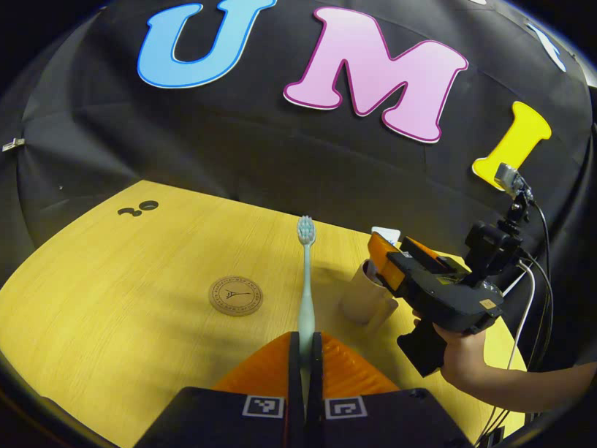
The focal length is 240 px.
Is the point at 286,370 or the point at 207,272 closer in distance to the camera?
the point at 286,370

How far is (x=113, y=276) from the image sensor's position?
0.984ft

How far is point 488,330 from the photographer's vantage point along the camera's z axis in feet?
1.242

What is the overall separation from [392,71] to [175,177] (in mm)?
618

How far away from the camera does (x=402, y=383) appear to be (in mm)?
245

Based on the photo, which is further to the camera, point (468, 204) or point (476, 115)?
point (468, 204)

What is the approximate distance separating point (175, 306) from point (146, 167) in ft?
1.587

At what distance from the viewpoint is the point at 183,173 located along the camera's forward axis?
57.0 centimetres

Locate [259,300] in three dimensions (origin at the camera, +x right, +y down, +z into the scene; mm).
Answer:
(-63, 139, 355)

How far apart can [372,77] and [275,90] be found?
0.672 feet

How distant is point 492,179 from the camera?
0.471 m

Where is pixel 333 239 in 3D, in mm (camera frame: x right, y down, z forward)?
(89, 44, 589)

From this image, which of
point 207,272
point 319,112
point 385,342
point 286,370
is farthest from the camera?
point 319,112

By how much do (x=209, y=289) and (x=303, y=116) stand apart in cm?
42.2

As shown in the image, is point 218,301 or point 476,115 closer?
point 218,301

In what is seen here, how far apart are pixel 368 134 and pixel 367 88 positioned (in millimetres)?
122

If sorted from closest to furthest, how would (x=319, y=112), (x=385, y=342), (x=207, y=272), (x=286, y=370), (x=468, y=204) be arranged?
(x=286, y=370) < (x=385, y=342) < (x=207, y=272) < (x=319, y=112) < (x=468, y=204)

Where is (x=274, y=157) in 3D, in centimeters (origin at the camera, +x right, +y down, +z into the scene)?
(-5.7, -17.6, 52.5)

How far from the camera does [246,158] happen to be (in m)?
0.532

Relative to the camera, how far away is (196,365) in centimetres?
22.5

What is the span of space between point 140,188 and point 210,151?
27.0 cm

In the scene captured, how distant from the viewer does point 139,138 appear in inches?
18.96

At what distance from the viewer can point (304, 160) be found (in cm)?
52.4
